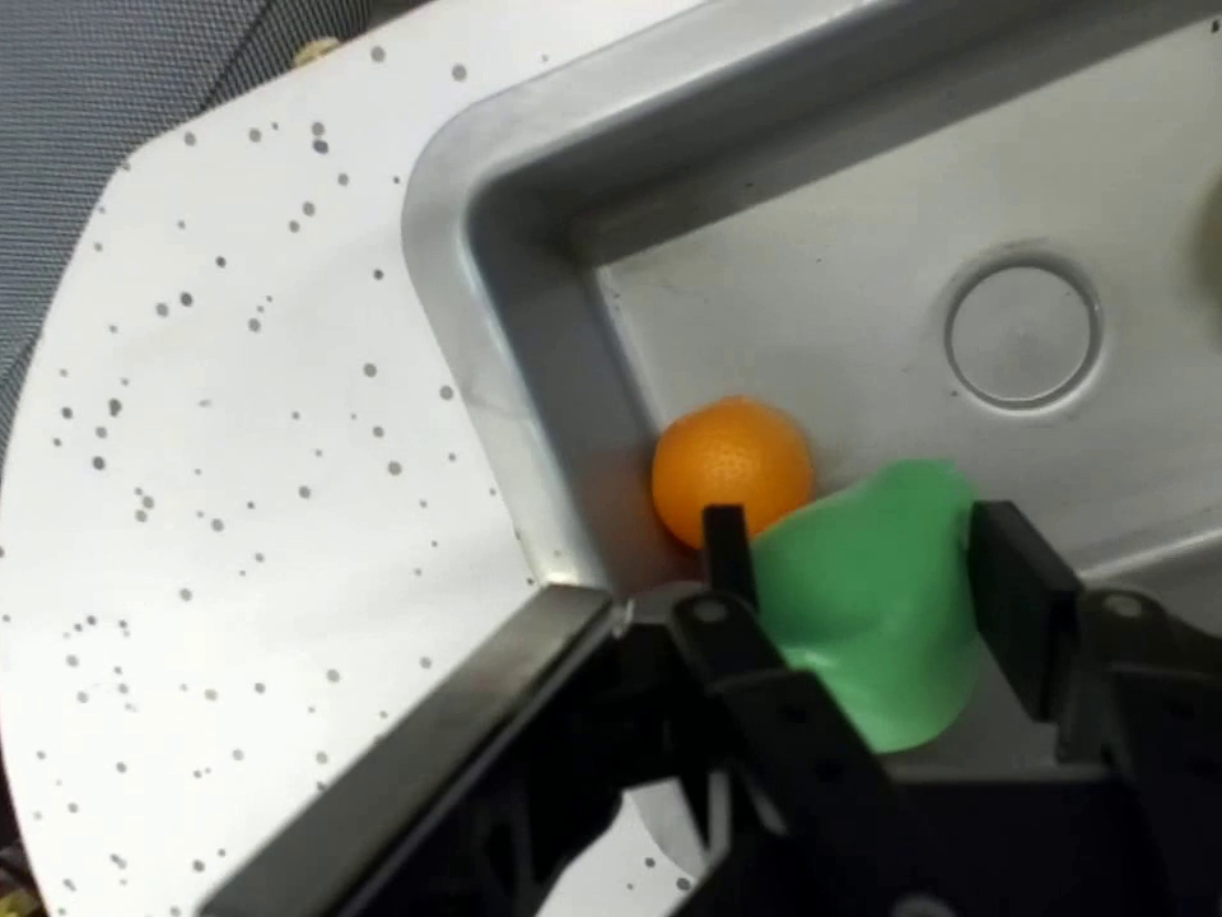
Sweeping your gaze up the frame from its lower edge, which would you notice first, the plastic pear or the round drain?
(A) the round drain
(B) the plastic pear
(B)
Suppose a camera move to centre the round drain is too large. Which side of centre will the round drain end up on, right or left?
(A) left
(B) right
(A)
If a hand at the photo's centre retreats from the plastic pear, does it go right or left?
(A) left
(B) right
(A)
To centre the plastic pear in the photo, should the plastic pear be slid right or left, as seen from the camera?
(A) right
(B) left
(B)
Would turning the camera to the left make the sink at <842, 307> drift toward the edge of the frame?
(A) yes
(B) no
(A)
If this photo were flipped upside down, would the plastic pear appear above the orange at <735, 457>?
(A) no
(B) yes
(B)
